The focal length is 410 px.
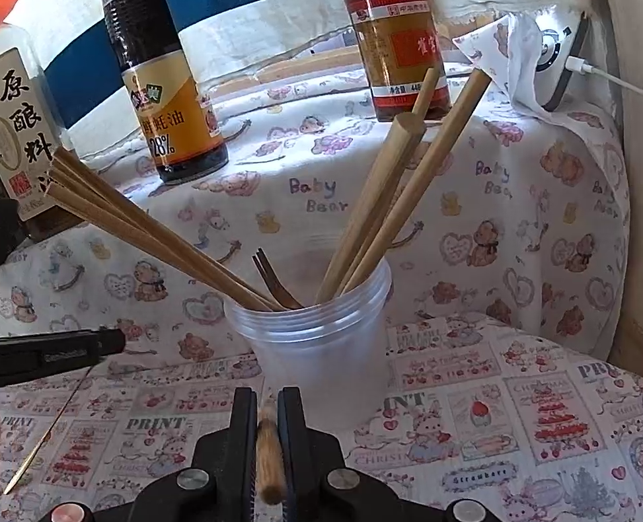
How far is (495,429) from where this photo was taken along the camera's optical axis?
0.722 ft

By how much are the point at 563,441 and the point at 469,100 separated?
0.655ft

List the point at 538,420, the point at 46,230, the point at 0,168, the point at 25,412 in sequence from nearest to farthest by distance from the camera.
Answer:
the point at 538,420
the point at 0,168
the point at 46,230
the point at 25,412

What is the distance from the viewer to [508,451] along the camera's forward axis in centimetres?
20.3

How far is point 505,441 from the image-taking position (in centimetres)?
21.1

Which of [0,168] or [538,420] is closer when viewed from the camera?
[538,420]

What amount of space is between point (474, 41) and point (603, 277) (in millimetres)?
240

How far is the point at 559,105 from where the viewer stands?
0.271m

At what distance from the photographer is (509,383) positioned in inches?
9.82

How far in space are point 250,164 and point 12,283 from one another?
0.782 feet

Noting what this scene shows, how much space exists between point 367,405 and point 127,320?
8.19 inches

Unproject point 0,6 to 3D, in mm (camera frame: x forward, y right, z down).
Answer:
(226, -277, -246)

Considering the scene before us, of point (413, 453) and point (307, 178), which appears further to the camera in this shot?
point (307, 178)

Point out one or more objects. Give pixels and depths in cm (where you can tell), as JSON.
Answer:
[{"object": "clear plastic cup", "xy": [319, 351]}, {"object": "thin handle", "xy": [41, 437], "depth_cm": 27.5}, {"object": "dark fork", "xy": [273, 279], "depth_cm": 23.2}, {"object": "printed tablecloth", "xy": [564, 444], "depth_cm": 19.6}]

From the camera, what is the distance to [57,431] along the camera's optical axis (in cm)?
28.2

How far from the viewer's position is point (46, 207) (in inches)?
10.91

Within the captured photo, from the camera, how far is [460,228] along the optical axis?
0.292 m

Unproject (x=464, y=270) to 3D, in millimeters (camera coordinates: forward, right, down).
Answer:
(307, 113, 6)
